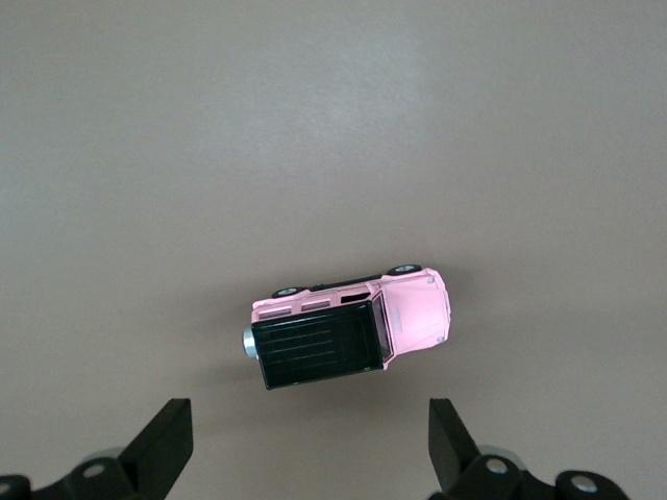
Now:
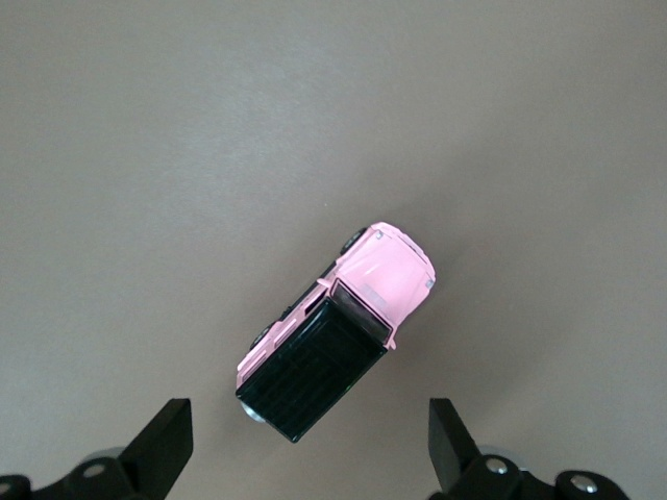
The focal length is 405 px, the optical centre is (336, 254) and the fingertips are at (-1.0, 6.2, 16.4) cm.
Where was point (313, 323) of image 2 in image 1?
[345, 313]
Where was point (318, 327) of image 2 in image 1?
[347, 318]
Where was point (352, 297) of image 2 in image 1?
[382, 311]
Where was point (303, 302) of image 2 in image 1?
[341, 289]
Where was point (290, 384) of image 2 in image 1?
[297, 345]
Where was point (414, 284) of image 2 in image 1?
[429, 333]
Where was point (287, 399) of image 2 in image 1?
[287, 354]
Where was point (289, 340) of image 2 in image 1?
[319, 312]
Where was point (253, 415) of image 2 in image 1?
[250, 347]
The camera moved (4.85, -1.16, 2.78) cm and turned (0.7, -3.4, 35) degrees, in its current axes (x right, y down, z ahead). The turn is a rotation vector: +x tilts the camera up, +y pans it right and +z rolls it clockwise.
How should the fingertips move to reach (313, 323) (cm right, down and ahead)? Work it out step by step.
In image 1: (345, 313)
Lens distortion: small
Corrected for the turn = (345, 313) rotated by (-0.7, 3.4, -35) degrees = (402, 295)
Disparity in x = 402 - 313 = 89 px
Pixels from centre = 402 - 336 = 66 px
Depth = (focal length * move right - pixels from centre * move ahead) / disparity = (405 * 4.85 - 66 * 2.78) / 89 = (1964.25 - 183.48) / 89 = 1780.77 / 89 = 20.0 cm
Right of the camera = (x - centre x) * depth / focal length = (313 - 336) * 20.0 / 405 = -1.1 cm
Down from the camera = (y - centre y) * depth / focal length = (323 - 254) * 20.0 / 405 = 3.4 cm
Offset = (right, down, depth) - fingertips = (-1.1, 3.4, 20.0) - (-1.0, 6.2, 16.4) = (-0.1, -2.8, 3.6) cm
Between the fingers? no
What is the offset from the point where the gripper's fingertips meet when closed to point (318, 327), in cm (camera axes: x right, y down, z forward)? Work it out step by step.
In image 1: (347, 318)
Lens distortion: small
Corrected for the turn = (347, 318) rotated by (-0.7, 3.4, -35) degrees = (406, 298)
Disparity in x = 406 - 318 = 88 px
Pixels from centre = 406 - 336 = 70 px
Depth = (focal length * move right - pixels from centre * move ahead) / disparity = (405 * 4.85 - 70 * 2.78) / 88 = (1964.25 - 194.6) / 88 = 1769.65 / 88 = 20.1 cm
Right of the camera = (x - centre x) * depth / focal length = (318 - 336) * 20.1 / 405 = -0.9 cm
Down from the camera = (y - centre y) * depth / focal length = (327 - 254) * 20.1 / 405 = 3.6 cm
Offset = (right, down, depth) - fingertips = (-0.9, 3.6, 20.1) - (-1.0, 6.2, 16.4) = (0.1, -2.6, 3.7) cm
Between the fingers? no
